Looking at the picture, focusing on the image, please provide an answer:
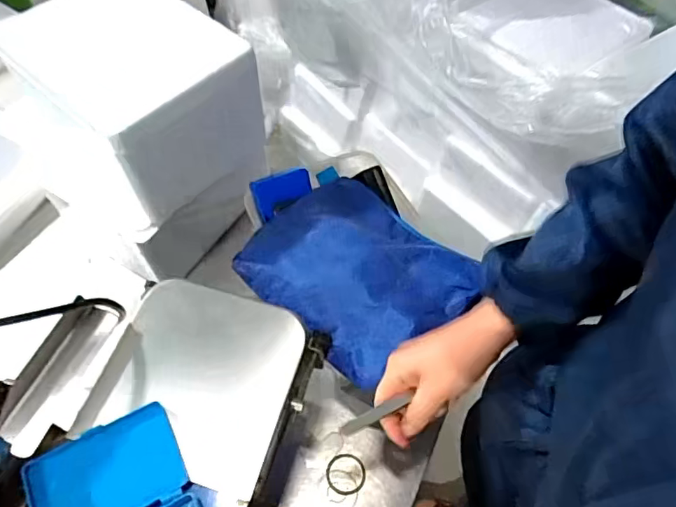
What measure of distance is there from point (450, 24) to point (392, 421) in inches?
25.42

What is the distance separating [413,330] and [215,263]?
0.318 m

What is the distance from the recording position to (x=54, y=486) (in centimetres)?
37.4

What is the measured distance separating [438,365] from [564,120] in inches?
19.59

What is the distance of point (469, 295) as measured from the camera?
1.688 ft

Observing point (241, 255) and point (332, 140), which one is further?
point (332, 140)

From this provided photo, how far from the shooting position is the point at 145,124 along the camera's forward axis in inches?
19.04

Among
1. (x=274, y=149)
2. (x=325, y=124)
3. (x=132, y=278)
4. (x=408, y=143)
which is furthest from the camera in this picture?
(x=274, y=149)

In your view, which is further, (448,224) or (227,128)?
(448,224)

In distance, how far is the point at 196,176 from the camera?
0.581m

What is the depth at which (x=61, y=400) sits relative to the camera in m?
0.580

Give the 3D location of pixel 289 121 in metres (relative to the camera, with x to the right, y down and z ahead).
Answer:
(-0.139, -0.378, 1.476)

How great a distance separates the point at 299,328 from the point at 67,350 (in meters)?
0.193

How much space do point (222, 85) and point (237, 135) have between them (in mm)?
76

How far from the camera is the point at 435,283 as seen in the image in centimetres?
52.0

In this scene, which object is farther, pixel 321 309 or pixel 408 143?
pixel 408 143

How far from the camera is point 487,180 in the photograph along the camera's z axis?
106.4 centimetres

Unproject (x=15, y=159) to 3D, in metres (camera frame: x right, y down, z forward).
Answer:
(-0.459, -0.134, 0.735)

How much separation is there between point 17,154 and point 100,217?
7.00 inches

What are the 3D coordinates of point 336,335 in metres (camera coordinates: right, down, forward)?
(-0.002, 0.078, 0.492)

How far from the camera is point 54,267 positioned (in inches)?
27.01

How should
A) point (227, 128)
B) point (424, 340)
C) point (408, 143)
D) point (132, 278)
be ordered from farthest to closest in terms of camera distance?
point (408, 143), point (132, 278), point (227, 128), point (424, 340)

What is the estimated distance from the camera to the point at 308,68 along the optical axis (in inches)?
51.13
